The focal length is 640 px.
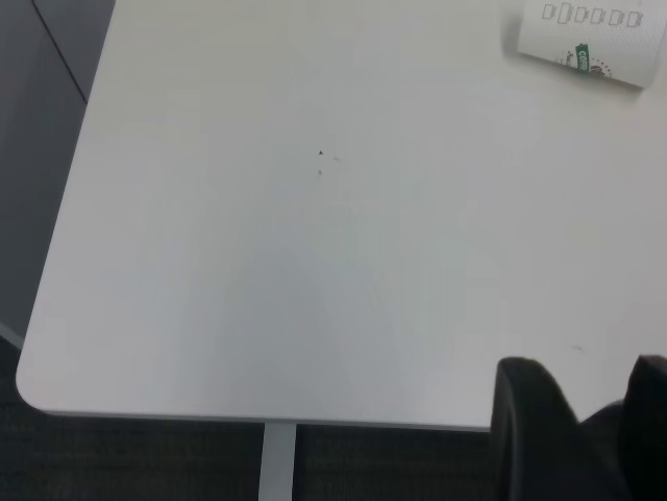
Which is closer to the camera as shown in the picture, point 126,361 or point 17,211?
point 126,361

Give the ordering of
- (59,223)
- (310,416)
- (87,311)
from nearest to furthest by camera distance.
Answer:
(310,416)
(87,311)
(59,223)

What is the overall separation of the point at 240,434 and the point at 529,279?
90.2 centimetres

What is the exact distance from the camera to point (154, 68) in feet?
2.015

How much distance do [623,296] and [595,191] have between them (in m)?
0.098

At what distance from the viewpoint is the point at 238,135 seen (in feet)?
1.896

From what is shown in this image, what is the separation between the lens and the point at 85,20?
1.027m

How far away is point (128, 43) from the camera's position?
0.629 metres

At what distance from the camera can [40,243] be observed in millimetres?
1006

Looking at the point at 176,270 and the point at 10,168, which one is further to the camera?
the point at 10,168

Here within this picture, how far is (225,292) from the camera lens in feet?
1.667

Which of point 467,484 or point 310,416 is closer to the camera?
point 310,416

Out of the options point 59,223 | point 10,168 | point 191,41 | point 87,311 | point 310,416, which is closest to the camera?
point 310,416

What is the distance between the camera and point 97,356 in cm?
48.6

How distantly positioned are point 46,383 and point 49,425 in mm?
920

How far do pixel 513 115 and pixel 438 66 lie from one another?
3.44 inches

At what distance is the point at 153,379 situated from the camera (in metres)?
0.478

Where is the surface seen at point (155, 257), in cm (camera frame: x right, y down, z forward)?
(-15.1, -0.1, 52.3)

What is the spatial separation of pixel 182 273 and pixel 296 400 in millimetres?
140

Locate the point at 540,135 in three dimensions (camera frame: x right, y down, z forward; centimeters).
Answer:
(17.8, -11.0, 57.4)

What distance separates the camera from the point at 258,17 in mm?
643

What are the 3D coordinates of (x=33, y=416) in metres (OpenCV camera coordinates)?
(-0.616, 0.319, 1.296)

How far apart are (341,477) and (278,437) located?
0.140 metres
